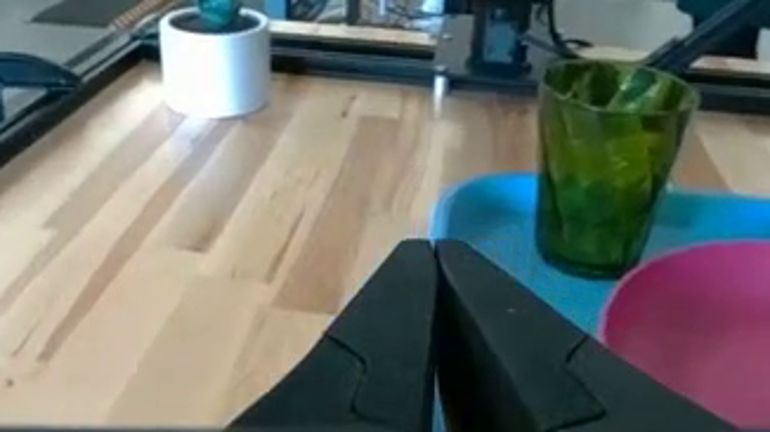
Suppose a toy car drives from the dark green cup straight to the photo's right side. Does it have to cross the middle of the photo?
No.
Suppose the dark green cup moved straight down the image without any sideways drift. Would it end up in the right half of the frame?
Yes.
